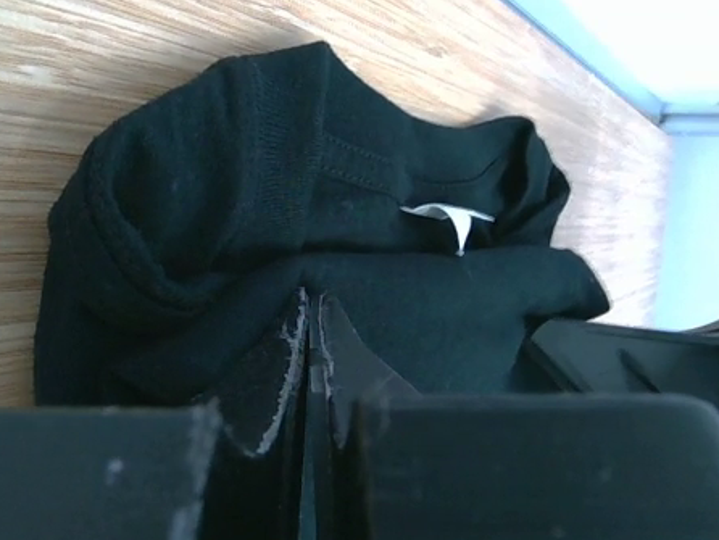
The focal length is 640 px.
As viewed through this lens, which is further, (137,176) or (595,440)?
(137,176)

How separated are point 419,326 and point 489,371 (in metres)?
0.058

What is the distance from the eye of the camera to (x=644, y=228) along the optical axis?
1.830ft

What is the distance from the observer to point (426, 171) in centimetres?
19.9

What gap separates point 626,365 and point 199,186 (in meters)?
0.215

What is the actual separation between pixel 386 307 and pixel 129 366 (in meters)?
0.078

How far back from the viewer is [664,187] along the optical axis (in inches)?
24.75

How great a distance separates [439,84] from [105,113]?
5.13 inches

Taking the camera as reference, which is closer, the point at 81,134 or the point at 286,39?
the point at 81,134

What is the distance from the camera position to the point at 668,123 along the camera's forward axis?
66.1 centimetres

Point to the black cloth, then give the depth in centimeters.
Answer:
(294, 178), 13.9 centimeters

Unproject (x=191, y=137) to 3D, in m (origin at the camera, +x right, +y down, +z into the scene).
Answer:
(-0.032, -0.025, 0.118)

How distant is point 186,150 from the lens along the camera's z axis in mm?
117

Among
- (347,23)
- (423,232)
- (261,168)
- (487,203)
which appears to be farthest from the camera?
(487,203)

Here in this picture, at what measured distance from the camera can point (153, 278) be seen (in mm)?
112

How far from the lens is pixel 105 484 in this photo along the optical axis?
0.105 ft

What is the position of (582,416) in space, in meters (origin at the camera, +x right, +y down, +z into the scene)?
(0.013, 0.008, 0.037)

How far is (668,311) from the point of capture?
68.4 centimetres
